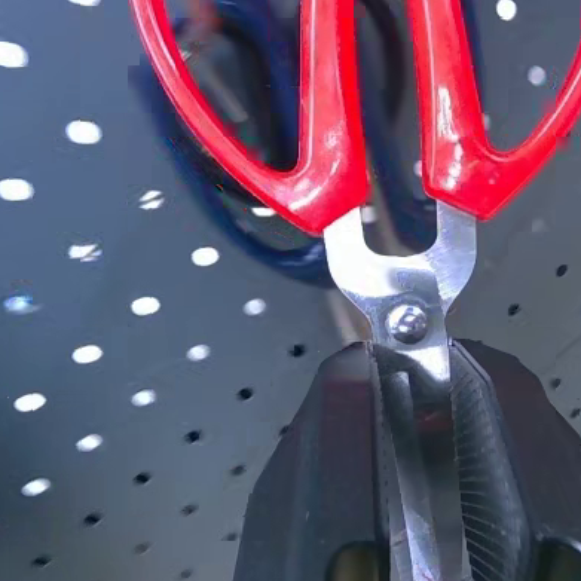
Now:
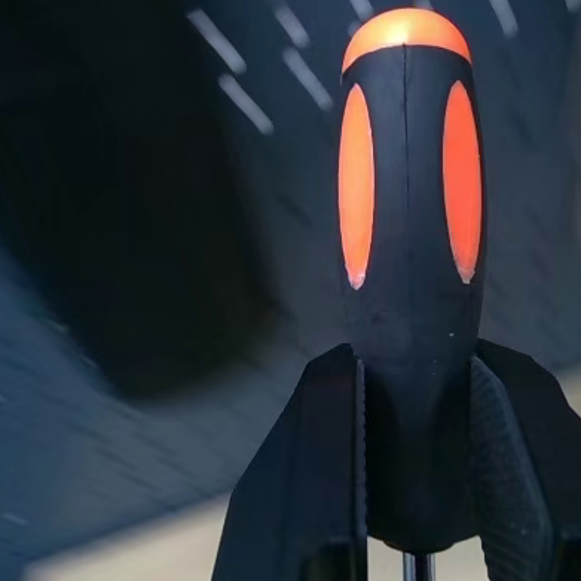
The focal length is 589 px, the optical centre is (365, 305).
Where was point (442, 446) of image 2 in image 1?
moved
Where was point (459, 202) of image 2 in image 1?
moved
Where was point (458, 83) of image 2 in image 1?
moved
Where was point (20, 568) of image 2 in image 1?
out of view
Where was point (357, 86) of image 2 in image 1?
moved
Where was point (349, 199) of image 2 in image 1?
moved
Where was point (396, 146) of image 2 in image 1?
moved
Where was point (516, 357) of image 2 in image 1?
on the gripper
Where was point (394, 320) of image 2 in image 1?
moved
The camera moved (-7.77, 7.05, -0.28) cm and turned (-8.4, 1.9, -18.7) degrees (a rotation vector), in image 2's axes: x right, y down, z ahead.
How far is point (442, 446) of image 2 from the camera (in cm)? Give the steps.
In image 1: it moved, so can't triangulate
Estimated depth ≈ 8.6 cm
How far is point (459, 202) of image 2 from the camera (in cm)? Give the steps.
In image 1: it moved, so can't triangulate
Estimated depth ≈ 8.5 cm
